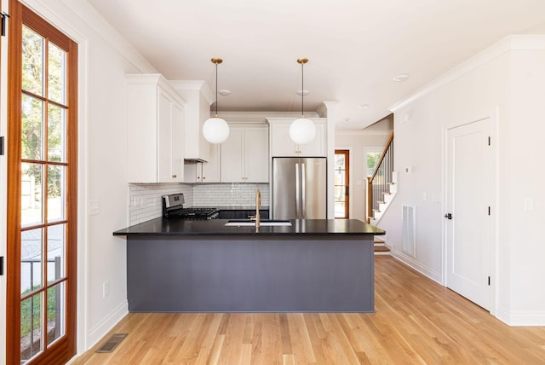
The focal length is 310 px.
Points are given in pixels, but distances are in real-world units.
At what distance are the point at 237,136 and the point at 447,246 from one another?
3533 mm

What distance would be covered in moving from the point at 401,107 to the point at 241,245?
3.79 metres

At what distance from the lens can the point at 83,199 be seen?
2.37 metres

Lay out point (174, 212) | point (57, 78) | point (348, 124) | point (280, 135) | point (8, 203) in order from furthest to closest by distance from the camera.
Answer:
1. point (348, 124)
2. point (280, 135)
3. point (174, 212)
4. point (57, 78)
5. point (8, 203)

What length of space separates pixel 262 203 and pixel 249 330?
3.06 metres

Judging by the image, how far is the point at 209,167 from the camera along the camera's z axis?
203 inches

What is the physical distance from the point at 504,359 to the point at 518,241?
113cm

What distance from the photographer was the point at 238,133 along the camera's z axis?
5301mm

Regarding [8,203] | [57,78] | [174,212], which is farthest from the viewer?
[174,212]

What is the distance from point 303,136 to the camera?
327 cm

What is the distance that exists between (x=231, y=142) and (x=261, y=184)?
94 centimetres

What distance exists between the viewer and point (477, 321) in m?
2.96

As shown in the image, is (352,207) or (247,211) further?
(352,207)

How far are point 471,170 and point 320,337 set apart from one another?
97.7 inches

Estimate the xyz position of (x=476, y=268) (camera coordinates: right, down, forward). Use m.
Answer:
(2.24, 0.94, 3.38)

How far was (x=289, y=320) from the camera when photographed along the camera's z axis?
9.68ft

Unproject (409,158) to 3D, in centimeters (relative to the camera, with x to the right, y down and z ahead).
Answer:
(219, -39, 493)

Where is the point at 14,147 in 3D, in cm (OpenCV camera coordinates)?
(-146, -20, 174)

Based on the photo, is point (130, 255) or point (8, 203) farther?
point (130, 255)

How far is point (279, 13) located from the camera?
2432 mm

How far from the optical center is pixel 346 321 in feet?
9.56

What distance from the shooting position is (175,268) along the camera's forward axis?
3082 millimetres
